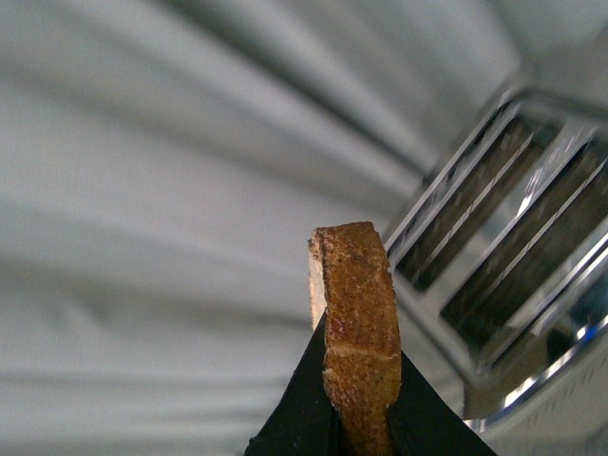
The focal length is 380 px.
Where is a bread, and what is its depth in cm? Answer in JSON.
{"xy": [351, 282], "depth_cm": 7.8}
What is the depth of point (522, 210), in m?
0.227
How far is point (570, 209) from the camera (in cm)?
20.4
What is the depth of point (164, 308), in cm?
40.6
